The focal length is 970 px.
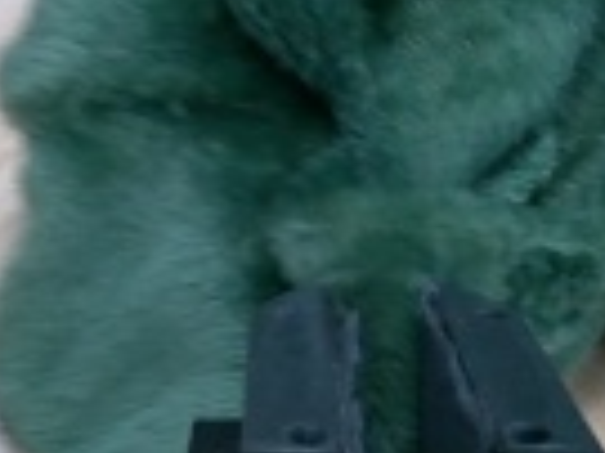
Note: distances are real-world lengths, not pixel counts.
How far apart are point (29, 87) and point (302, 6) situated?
0.036m

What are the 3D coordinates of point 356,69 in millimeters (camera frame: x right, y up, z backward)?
(7, 20, -127)

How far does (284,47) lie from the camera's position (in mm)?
125

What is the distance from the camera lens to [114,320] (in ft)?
0.385

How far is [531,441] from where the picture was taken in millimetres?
76

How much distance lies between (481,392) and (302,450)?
0.65 inches

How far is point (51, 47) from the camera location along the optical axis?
4.91 inches

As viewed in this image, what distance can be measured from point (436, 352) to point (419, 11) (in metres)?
0.055

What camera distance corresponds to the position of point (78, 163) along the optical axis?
127mm

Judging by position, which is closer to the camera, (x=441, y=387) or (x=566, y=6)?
(x=441, y=387)

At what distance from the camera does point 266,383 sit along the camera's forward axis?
84 millimetres

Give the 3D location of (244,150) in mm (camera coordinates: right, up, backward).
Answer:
(-7, 9, -123)

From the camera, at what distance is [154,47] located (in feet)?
0.411

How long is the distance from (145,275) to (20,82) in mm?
31

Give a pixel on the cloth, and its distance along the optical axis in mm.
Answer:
[495, 69], 128 mm

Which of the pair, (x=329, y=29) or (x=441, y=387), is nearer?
(x=441, y=387)

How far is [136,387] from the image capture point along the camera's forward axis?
0.357 feet
